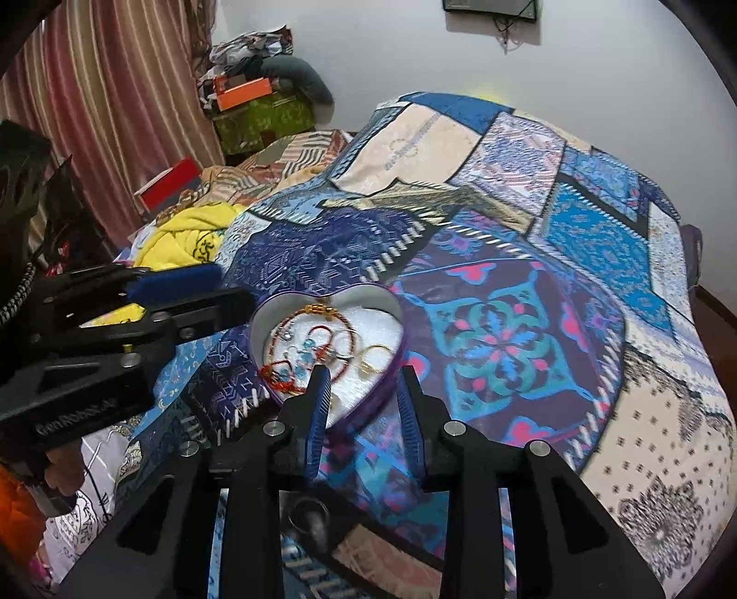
In this image, the depth of the spot at (x=438, y=288) is roughly 0.204m.
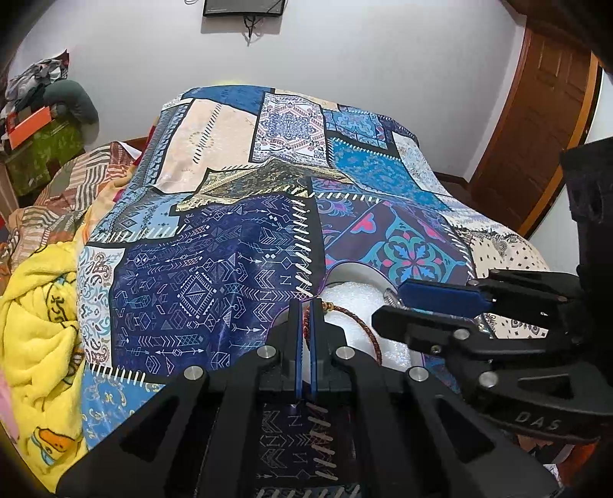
In this image, the depth of the spot at (x=449, y=143) is roughly 1.537m.
